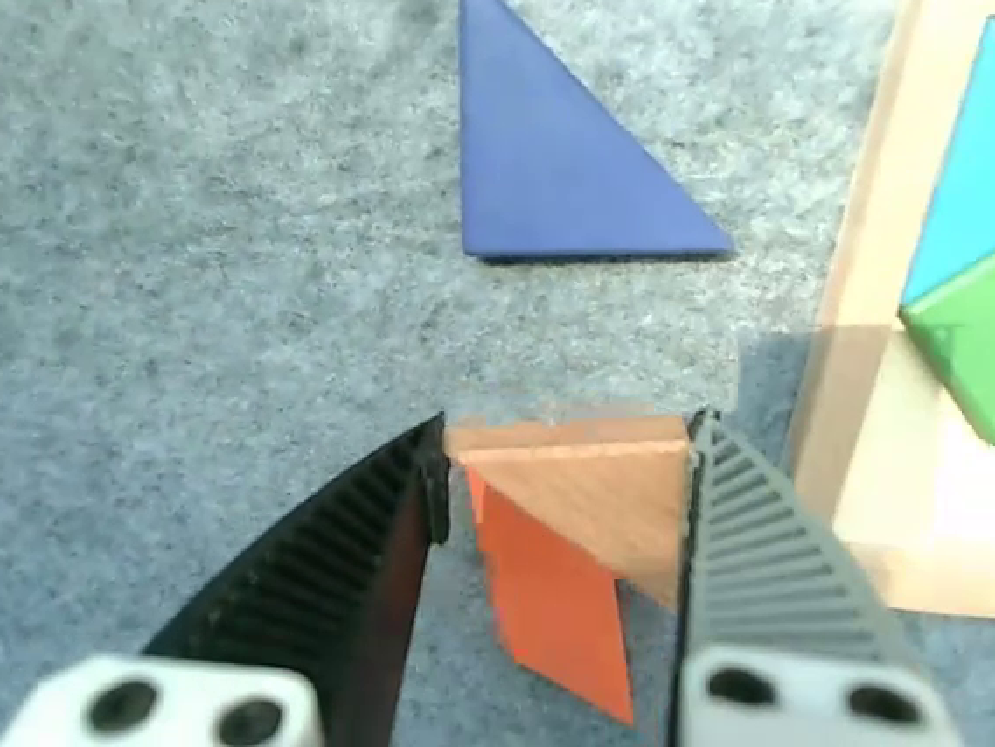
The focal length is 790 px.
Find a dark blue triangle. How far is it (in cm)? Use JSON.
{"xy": [556, 154], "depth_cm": 13.3}
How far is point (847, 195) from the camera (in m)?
0.142
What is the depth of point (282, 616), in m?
0.088
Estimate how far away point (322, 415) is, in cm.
15.9
